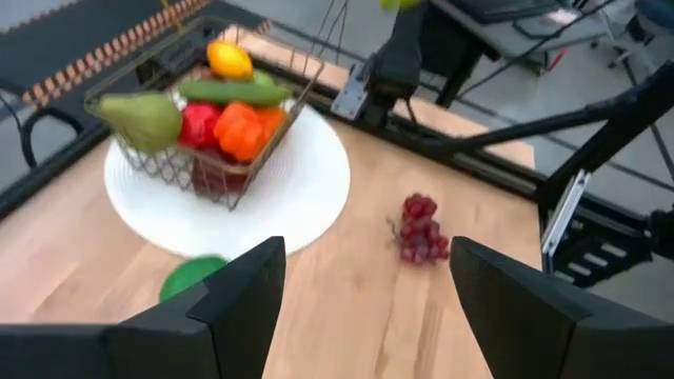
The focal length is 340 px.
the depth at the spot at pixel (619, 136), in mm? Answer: roughly 516 mm
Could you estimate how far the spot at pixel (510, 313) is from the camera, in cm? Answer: roughly 7.6 cm
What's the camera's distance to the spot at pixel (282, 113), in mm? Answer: roughly 562 mm
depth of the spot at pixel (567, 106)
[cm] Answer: roughly 261.7 cm
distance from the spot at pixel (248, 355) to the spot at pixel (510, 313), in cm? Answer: roughly 5.9 cm
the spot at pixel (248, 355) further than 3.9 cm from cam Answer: yep
